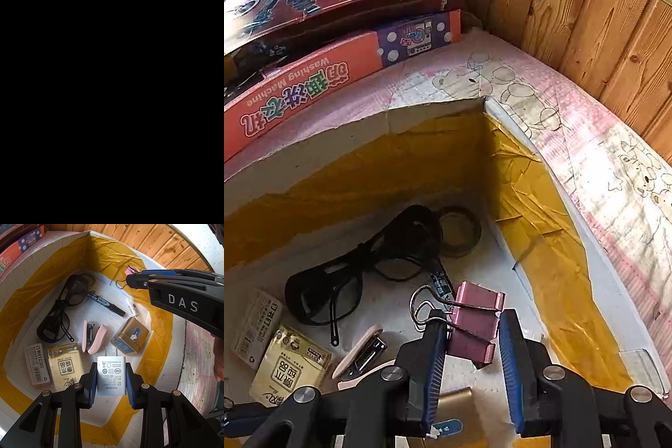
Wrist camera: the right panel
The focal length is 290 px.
Of the two, the tape roll at (460, 229) and the pink bear-print cloth at (661, 205), the one nearest the camera is the tape roll.
Depth-wise, of the pink binder clip at (476, 301) and point (407, 111), the nearer is the pink binder clip at (476, 301).
The range from the camera to point (243, 290) is 221mm.
From the viewpoint of this photo, point (264, 191) is 175mm away.
